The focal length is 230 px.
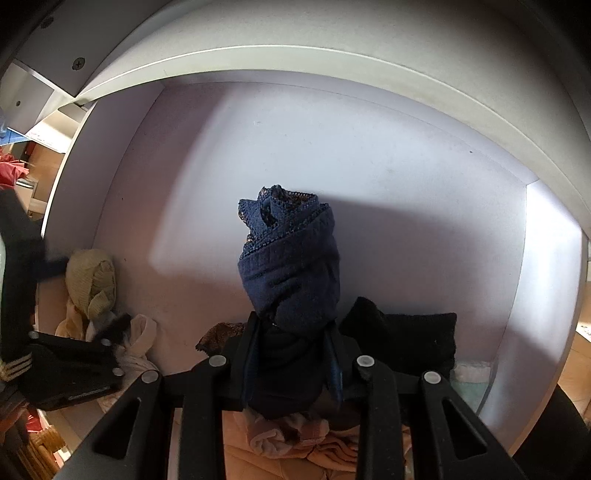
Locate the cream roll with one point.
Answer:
(90, 280)

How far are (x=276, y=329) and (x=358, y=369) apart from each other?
0.044m

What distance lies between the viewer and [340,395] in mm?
66

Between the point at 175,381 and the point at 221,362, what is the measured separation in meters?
0.020

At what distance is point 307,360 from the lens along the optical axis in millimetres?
103

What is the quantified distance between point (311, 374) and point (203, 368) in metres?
0.056

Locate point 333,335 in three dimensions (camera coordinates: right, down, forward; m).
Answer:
(0.018, 0.035, 0.096)

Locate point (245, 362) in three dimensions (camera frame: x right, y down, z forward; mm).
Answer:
(-18, 40, 79)

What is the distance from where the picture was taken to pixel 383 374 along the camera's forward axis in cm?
6.8

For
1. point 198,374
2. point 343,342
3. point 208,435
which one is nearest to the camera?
point 208,435

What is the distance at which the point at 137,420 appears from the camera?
0.140ft

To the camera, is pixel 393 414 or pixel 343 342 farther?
pixel 343 342

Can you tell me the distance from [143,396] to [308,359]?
77 millimetres

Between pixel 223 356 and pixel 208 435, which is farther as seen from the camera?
pixel 223 356

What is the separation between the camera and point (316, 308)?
3.95 inches

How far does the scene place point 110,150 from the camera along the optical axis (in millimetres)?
182

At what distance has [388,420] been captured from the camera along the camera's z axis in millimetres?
48

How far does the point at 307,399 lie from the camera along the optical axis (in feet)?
0.336
